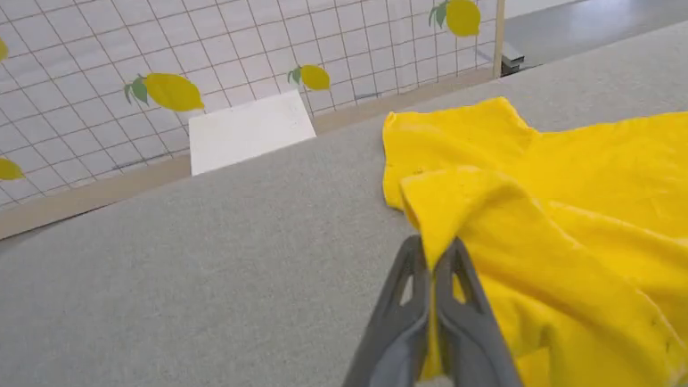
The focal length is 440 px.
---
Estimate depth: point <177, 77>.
0.855 metres
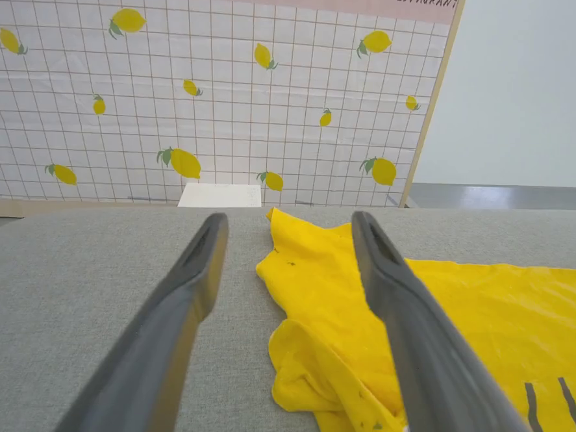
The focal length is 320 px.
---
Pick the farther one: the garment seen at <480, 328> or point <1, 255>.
point <1, 255>
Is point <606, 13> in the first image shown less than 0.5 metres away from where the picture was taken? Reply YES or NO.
NO
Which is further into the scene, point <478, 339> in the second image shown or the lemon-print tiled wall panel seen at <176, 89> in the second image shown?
the lemon-print tiled wall panel seen at <176, 89> in the second image shown
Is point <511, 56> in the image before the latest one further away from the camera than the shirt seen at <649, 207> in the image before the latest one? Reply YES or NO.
YES
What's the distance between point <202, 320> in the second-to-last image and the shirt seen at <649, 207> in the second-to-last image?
0.335 metres
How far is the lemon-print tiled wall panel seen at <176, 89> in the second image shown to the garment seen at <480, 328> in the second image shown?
0.787 metres
